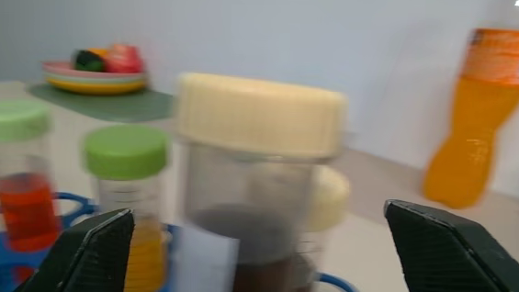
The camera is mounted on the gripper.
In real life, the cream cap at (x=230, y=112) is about 37 millimetres long.
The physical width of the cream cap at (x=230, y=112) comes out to 15 millimetres.
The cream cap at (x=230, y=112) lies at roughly 73 millimetres from the camera.
